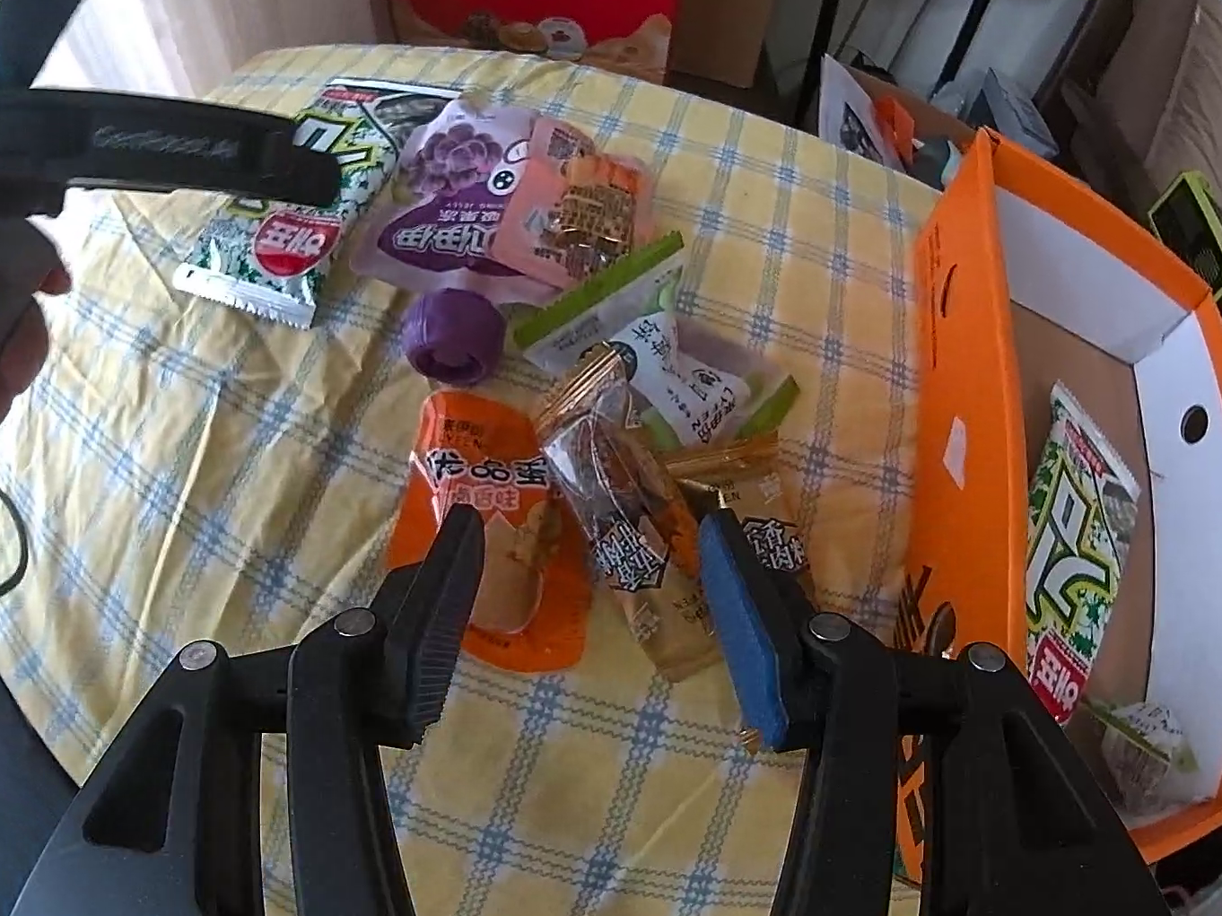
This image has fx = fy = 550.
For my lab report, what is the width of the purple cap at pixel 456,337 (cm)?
3.3
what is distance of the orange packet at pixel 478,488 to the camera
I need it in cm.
14.9
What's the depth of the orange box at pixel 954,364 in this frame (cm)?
14.9
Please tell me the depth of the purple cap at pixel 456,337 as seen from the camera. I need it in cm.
15.8
